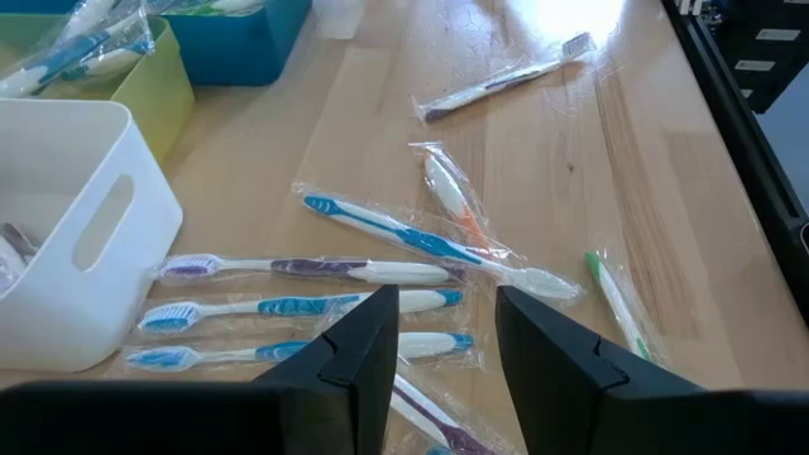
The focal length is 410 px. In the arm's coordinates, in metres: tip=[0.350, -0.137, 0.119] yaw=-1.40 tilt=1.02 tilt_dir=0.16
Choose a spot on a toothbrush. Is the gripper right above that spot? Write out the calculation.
Toothbrush: at (537, 282)
Going straight down, the gripper lands at: (426, 414)
Offset right in the picture ≈ 0.066 m
Offset up in the picture ≈ 0.070 m
Picture right, in the arm's axes = (cos(yaw), sin(yaw)) = (cos(-1.40), sin(-1.40)) = (0.170, -0.985)
Picture up, in the arm's axes = (-sin(yaw), cos(yaw)) = (0.985, 0.170)
Move = offset right * picture right + offset up * picture up = 0.066 * (0.170, -0.985) + 0.070 * (0.985, 0.170) = (0.080, -0.053) m
Target = tip + move = (0.350, -0.137) + (0.080, -0.053) = (0.430, -0.190) m
Distance to move = sqrt(0.080^2 + (-0.053)^2) = 0.096 m
Lined up (within 0.02 m)? 0.096 >= 0.02, so no
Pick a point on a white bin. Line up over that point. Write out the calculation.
White bin: at (89, 197)
Going straight down, the gripper lands at: (426, 414)
Offset right in the picture ≈ -0.167 m
Offset up in the picture ≈ 0.084 m
Picture right, in the arm's axes = (cos(yaw), sin(yaw)) = (cos(-1.40), sin(-1.40)) = (0.170, -0.985)
Picture up, in the arm's axes = (-sin(yaw), cos(yaw)) = (0.985, 0.170)
Move = offset right * picture right + offset up * picture up = -0.167 * (0.170, -0.985) + 0.084 * (0.985, 0.170) = (0.054, 0.179) m
Target = tip + move = (0.350, -0.137) + (0.054, 0.179) = (0.404, 0.042) m
Distance to move = sqrt(0.054^2 + 0.179^2) = 0.187 m
Lined up to begin with (within 0.02 m)? 0.187 >= 0.02, so no
